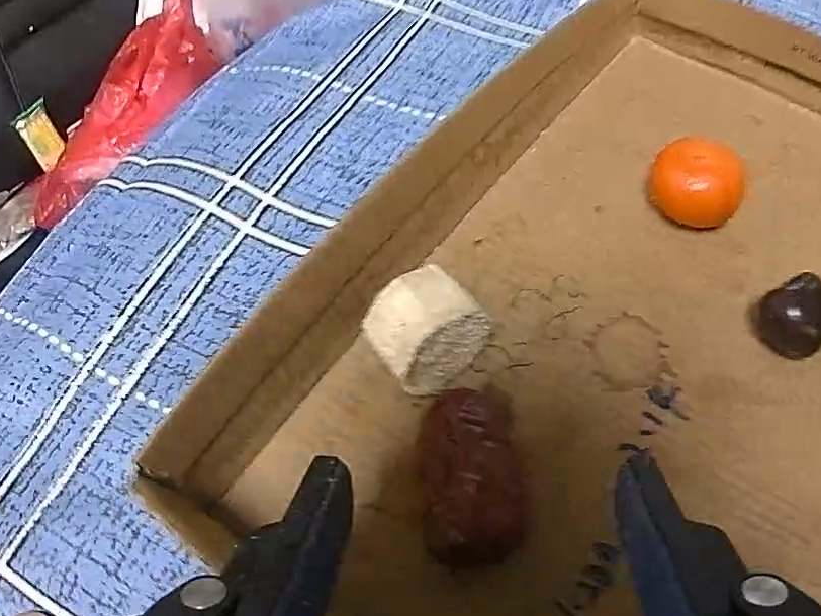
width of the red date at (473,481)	1 inch
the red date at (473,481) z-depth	5 inches
